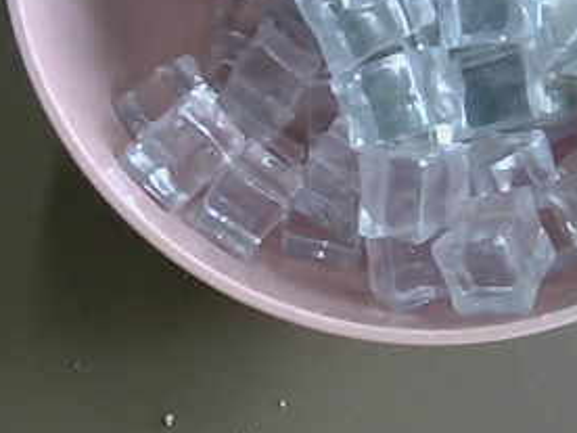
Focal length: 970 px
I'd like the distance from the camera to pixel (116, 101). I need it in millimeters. roughly 270 millimeters
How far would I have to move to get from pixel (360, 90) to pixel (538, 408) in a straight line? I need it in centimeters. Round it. roughly 13 centimeters
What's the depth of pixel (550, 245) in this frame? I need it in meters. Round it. roughly 0.25 meters
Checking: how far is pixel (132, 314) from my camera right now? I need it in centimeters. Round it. roughly 32 centimeters
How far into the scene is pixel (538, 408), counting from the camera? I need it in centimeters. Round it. roughly 31 centimeters
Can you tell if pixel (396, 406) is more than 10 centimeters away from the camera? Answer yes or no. yes
